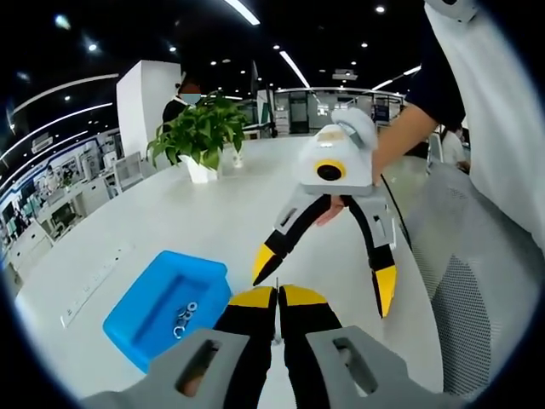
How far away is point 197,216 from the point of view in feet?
1.402

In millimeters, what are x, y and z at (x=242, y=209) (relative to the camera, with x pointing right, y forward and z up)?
(-85, 444, -9)

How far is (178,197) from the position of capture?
562mm

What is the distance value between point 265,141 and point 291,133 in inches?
178.59

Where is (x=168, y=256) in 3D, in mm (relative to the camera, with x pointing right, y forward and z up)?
(-164, 229, -78)

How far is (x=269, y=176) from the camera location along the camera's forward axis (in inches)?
25.27

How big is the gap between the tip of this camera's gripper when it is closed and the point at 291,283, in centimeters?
13.1

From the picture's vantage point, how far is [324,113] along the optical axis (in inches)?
207.29

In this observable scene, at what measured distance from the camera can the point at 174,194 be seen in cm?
59.1

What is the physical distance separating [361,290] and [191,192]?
594mm

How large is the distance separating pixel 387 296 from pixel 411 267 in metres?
0.150

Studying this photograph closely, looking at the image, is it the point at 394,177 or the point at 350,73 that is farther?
the point at 350,73

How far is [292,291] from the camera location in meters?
0.100

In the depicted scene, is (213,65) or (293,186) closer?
(293,186)

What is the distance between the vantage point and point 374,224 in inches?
6.21

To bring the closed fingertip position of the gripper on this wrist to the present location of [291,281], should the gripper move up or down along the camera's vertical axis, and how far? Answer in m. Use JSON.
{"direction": "down", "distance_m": 0.049}

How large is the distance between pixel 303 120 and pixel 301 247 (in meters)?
6.002

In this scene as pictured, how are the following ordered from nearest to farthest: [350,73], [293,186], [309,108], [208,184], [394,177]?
[293,186] < [208,184] < [394,177] < [350,73] < [309,108]

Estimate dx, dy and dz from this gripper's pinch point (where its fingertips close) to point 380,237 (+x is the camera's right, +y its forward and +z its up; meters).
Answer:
(0.096, 0.034, 0.028)

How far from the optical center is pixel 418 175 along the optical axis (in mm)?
2809

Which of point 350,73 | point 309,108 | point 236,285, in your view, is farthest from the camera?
point 309,108

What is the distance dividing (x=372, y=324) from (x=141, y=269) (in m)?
0.387

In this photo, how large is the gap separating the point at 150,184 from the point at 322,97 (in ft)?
19.312

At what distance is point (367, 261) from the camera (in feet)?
0.819

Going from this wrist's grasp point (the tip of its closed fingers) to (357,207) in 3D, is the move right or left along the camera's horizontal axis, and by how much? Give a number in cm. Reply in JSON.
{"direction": "right", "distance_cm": 8.2}

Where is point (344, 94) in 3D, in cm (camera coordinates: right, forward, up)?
(225.9, 481.4, 368.4)

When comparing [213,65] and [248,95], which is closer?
[213,65]
